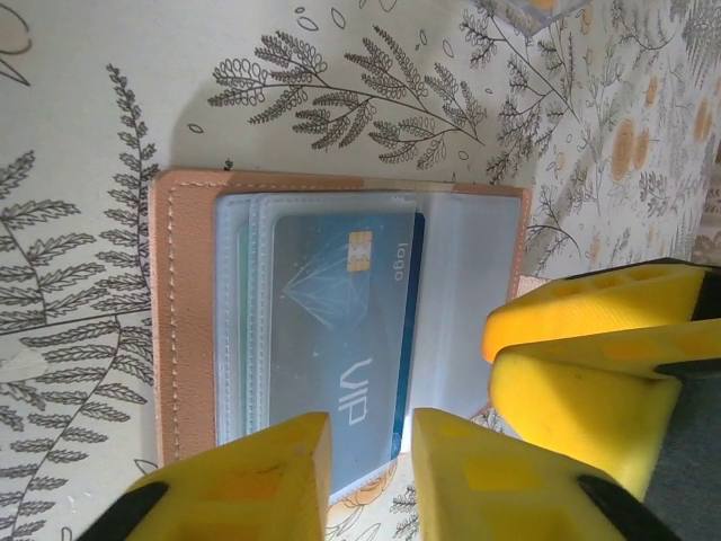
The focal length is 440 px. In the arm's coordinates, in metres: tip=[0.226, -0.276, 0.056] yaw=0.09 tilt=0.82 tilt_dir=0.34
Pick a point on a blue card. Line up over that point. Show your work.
Blue card: pixel (341, 265)
Where the gripper would land: (290, 384)
Gap right in the image ≈ 0.018 m
Gap up in the image ≈ 0.029 m
Image right, in the arm's axes = (cos(yaw), sin(yaw)) = (cos(0.09), sin(0.09)) = (0.996, 0.090)
Image up, in the arm's axes = (-sin(yaw), cos(yaw)) = (-0.090, 0.996)
Move = gap right × image right + gap up × image up = 0.018 × (0.996, 0.090) + 0.029 × (-0.090, 0.996) = (0.015, 0.031) m
Target = tip + move = (0.226, -0.276) + (0.015, 0.031) = (0.241, -0.245) m
Length of the move = √(0.015² + 0.031²) = 0.034 m
Already lined up (within 0.02 m)? 0.034 ≥ 0.02, so no
